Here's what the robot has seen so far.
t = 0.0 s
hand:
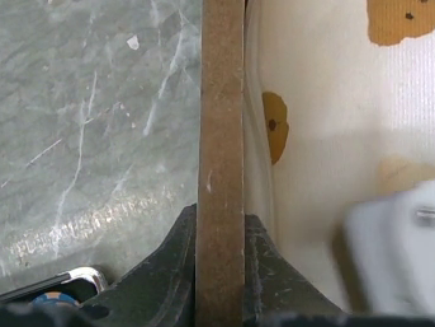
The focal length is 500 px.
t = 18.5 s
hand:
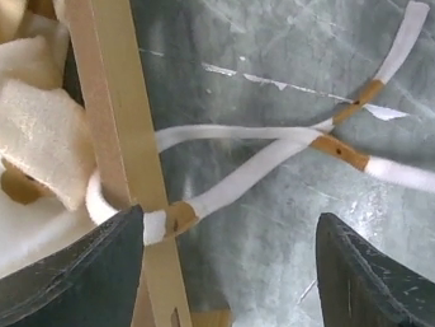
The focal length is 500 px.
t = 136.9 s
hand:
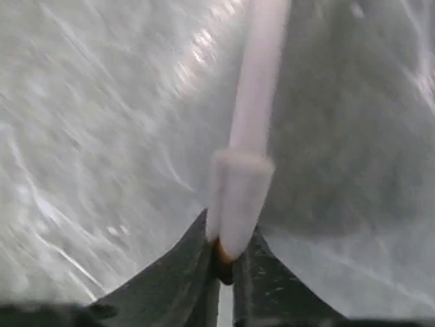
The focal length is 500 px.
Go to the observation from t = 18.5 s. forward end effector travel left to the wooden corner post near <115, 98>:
44mm
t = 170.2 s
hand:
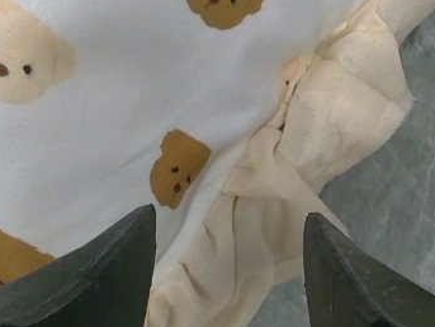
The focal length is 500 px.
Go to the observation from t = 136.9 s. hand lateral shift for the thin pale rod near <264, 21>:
9mm right
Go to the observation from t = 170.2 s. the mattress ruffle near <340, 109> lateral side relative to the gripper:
right
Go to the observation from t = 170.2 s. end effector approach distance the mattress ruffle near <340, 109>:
92mm
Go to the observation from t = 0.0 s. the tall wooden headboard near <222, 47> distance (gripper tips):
61mm
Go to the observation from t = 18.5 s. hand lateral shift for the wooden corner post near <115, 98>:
41mm left
